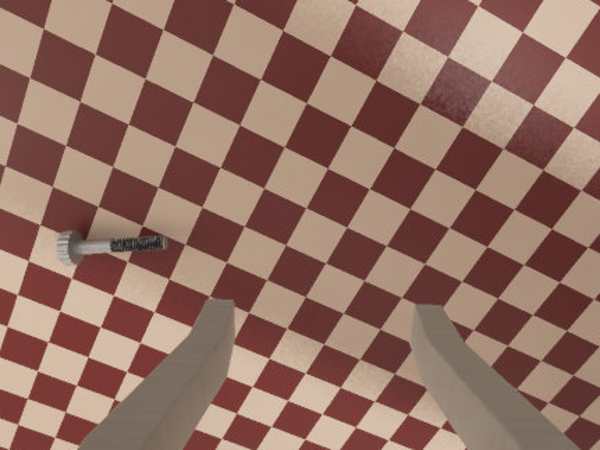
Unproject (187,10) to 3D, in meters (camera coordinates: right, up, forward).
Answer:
(-0.053, 0.101, 0.225)

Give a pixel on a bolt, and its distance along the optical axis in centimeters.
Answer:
[80, 245], 26.4 centimeters

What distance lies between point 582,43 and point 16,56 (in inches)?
10.84

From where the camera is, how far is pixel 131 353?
0.309 meters

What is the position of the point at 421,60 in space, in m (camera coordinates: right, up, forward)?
(0.059, 0.081, 0.232)

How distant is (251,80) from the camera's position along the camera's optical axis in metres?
0.238

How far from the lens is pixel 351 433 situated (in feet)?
1.097

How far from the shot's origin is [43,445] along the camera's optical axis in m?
0.344

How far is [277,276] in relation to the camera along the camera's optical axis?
0.933 feet

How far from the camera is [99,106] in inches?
9.65

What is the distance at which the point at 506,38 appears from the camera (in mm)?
227

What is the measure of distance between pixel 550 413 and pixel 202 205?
0.266m

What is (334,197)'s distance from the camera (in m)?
0.263
